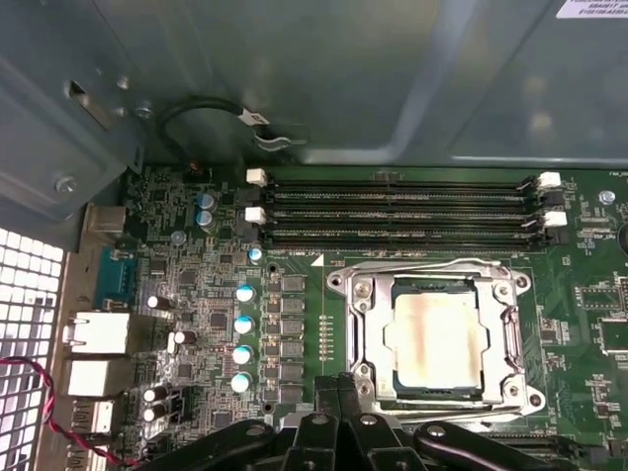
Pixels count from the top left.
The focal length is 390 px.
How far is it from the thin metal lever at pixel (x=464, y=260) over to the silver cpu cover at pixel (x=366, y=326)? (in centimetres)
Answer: about 6.1 cm
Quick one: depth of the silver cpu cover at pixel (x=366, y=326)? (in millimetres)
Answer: about 187 mm
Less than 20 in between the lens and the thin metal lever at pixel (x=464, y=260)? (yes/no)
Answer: yes
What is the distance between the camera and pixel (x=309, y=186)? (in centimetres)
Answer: about 20.8 cm
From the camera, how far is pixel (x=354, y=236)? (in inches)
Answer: about 8.0 in
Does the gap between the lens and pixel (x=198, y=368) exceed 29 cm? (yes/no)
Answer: no
